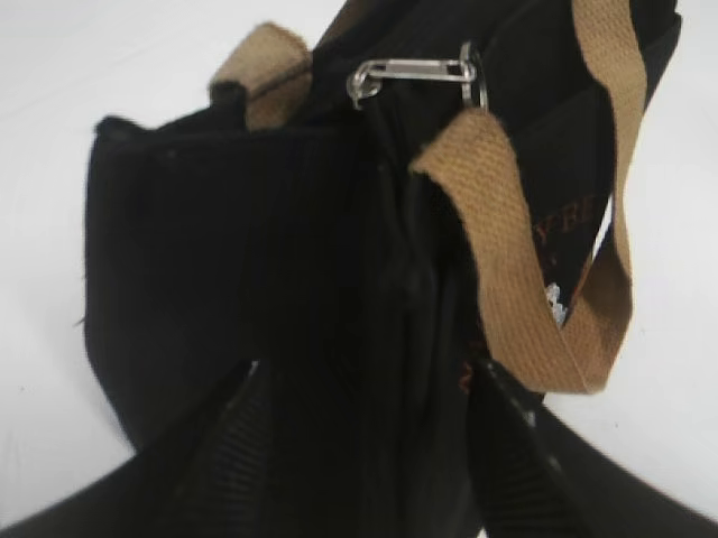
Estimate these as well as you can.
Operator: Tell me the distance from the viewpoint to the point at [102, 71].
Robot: The point at [102, 71] lies at roughly 400 mm from the camera.
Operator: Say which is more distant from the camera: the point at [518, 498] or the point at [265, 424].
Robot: Between the point at [265, 424] and the point at [518, 498], the one that lies farther from the camera is the point at [265, 424].
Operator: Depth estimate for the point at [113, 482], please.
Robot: Looking through the camera, the point at [113, 482] is about 74 mm away.
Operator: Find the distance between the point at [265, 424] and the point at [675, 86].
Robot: The direct distance between the point at [265, 424] and the point at [675, 86] works out to 411 mm.
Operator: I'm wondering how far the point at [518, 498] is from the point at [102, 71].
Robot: The direct distance between the point at [102, 71] and the point at [518, 498] works out to 415 mm.
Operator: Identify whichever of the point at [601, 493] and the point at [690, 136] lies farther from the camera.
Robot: Comparing how far the point at [601, 493] and the point at [690, 136] are from the camera, the farther is the point at [690, 136].
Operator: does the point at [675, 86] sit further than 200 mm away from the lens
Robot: Yes.
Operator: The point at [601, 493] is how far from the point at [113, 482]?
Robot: From the point at [113, 482] to the point at [601, 493] it is 64 mm.
